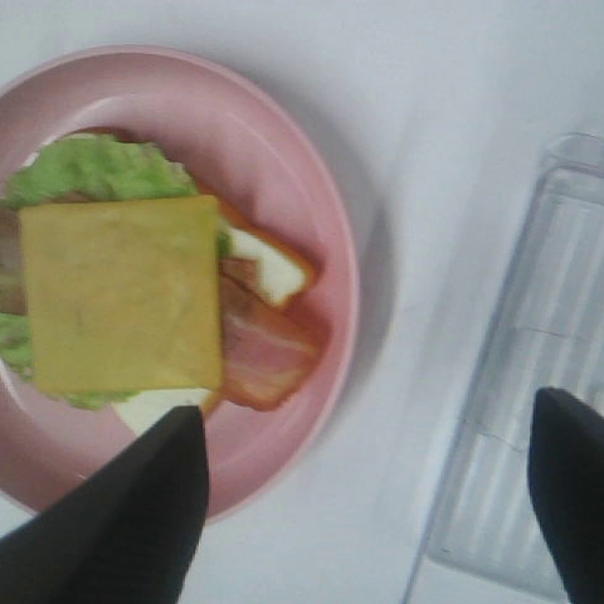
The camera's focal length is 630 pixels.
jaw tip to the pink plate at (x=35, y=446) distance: 237 millimetres
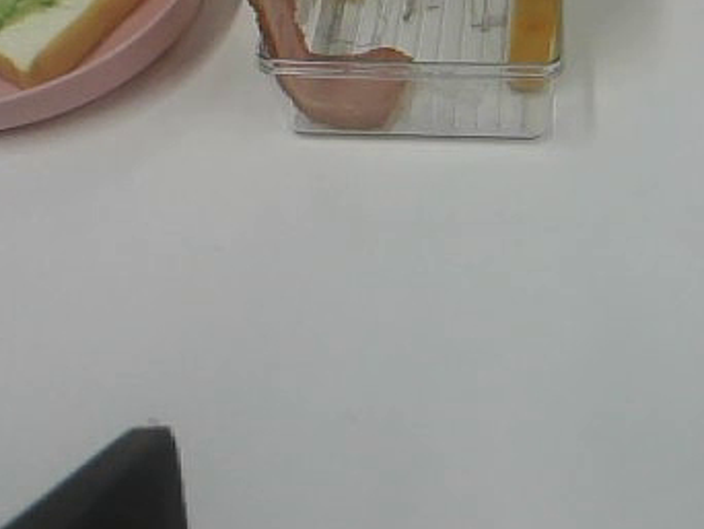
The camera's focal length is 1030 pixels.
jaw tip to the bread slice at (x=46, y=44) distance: 426 millimetres
